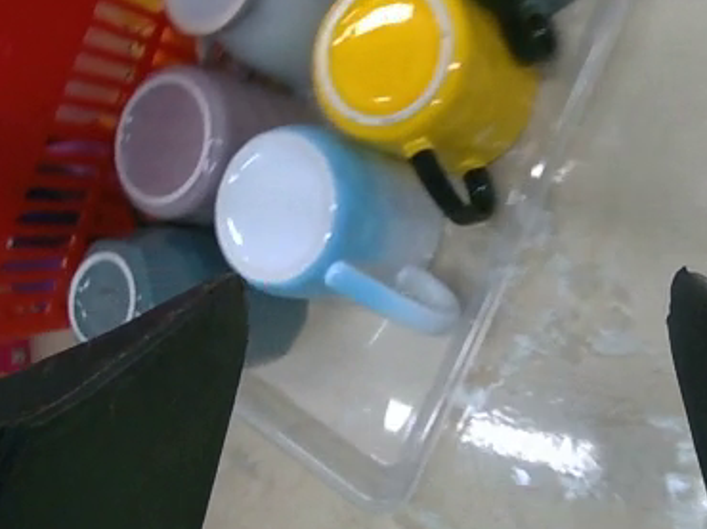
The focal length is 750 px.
**Question:** Tell me the width of the yellow mug @ (x=415, y=73) in the real world.
**Answer:** 3.1 in.

**Question:** depth of the handle @ (x=419, y=302)
**Answer:** 14.8 in.

**Question:** Along its longest axis, how long is the yellow mug @ (x=415, y=73)?
**Answer:** 4.4 in.

